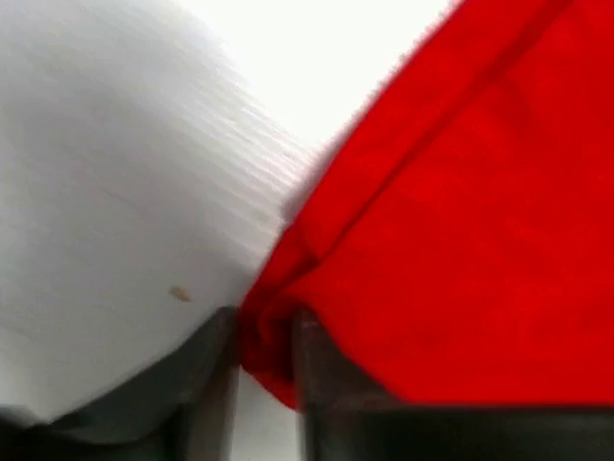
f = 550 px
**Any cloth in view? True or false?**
True.

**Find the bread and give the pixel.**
Not visible.

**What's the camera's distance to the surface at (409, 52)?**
5.1 inches.

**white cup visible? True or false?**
False.

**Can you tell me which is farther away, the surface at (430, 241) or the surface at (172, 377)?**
The surface at (430, 241).

